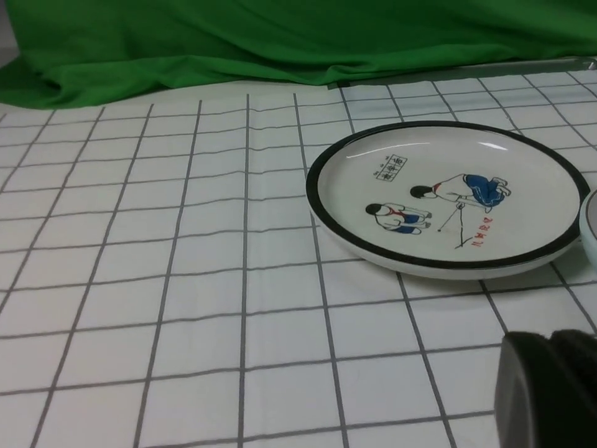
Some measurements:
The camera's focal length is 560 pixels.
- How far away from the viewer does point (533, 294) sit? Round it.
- 13 in
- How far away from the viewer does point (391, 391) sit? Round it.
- 11 in
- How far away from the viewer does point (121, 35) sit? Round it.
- 23 in
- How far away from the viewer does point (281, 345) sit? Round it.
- 12 in
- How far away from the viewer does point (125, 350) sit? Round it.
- 12 in
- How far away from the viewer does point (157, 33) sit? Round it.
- 23 in
